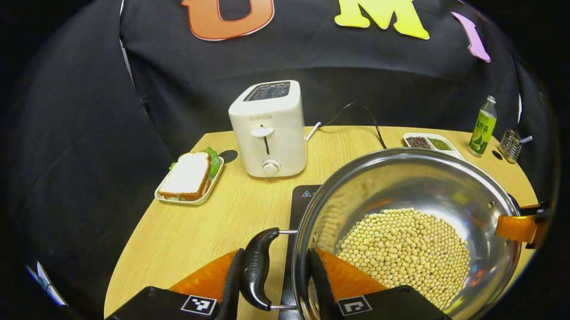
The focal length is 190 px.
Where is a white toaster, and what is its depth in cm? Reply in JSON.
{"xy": [267, 107], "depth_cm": 26.4}
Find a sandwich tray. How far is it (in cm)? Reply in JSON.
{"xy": [202, 199], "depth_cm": 30.5}
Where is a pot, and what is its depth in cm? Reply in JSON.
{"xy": [401, 177], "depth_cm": 19.5}
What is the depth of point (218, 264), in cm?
11.2
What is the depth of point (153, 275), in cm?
19.4
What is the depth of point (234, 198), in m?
0.322
